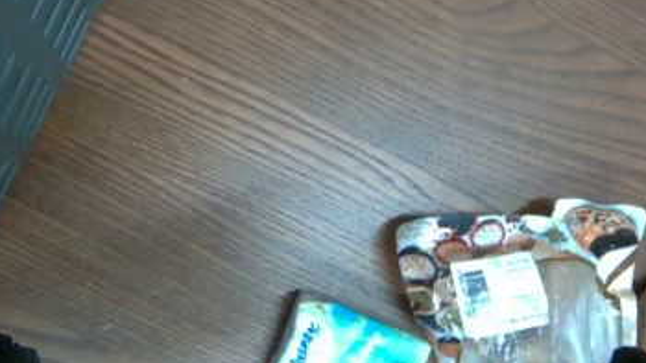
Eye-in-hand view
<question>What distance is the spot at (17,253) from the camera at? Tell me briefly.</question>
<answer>Looks like 31.3 cm.</answer>
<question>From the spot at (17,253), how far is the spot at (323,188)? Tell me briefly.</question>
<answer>Around 16.8 cm.</answer>
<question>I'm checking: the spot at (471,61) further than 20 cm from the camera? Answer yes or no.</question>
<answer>Yes</answer>
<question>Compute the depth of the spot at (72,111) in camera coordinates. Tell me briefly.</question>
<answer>About 31.9 cm.</answer>
